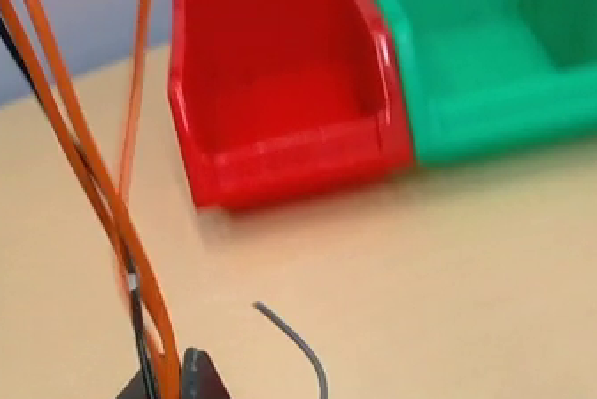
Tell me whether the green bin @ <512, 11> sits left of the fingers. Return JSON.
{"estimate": false}
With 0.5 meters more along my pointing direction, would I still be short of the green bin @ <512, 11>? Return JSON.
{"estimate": false}
